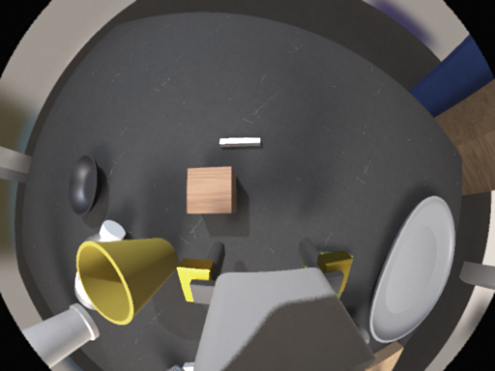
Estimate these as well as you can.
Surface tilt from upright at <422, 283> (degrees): 90
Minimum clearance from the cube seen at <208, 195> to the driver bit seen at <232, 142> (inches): 1.2
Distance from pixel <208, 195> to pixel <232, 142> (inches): 2.7
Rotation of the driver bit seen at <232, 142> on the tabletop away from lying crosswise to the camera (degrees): 0
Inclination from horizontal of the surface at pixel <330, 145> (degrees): 0
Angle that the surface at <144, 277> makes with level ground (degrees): 84
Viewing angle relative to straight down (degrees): 8
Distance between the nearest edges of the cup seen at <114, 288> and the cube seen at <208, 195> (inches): 2.0
